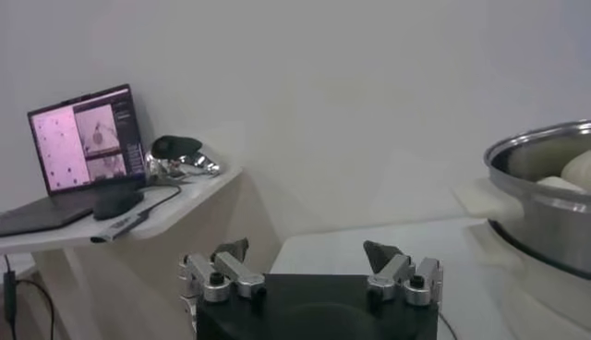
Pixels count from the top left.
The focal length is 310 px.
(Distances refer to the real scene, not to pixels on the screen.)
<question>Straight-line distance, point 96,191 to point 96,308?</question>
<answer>Approx. 481 mm</answer>
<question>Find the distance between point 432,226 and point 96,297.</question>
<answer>Approx. 1035 mm</answer>
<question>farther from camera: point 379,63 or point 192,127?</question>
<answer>Point 192,127</answer>
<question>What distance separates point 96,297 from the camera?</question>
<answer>Approx. 977 mm</answer>
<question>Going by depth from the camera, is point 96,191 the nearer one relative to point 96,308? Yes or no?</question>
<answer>Yes</answer>
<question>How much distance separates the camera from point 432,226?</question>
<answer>Approx. 672 mm</answer>
